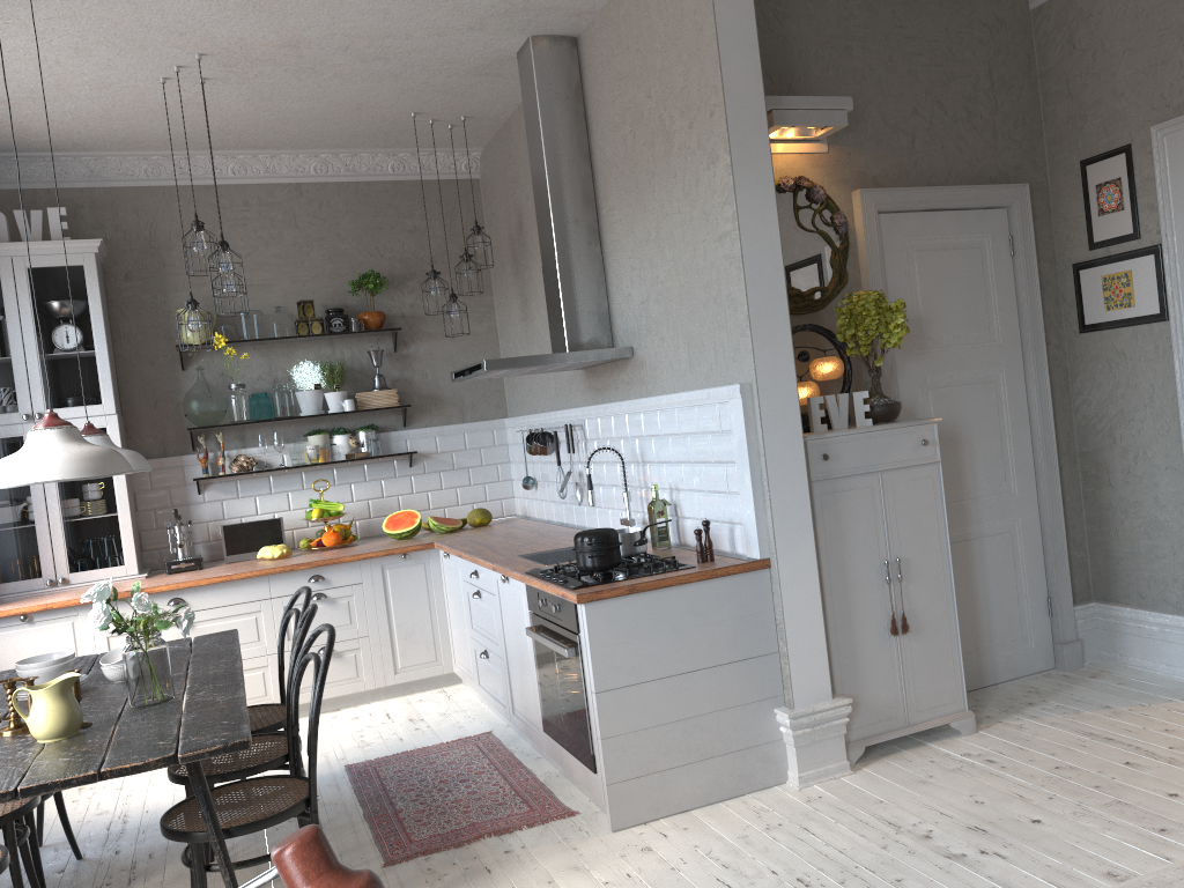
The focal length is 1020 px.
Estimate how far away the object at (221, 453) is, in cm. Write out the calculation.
Edge pixels: (219, 430), (222, 474)
Actual span ~ 26.5 cm
Apparent span = sqrt((222 - 219)**2 + (474 - 430)**2) = 44 px
Depth = focal length * actual span / apparent span = 1020 * 26.5 / 44 = 614.3 cm
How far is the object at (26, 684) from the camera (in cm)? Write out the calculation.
Edge pixels: (36, 676), (24, 724)
Actual span ~ 14.7 cm
Apparent span = sqrt((36 - 24)**2 + (724 - 676)**2) = 49 px
Depth = focal length * actual span / apparent span = 1020 * 14.7 / 49 = 306.0 cm
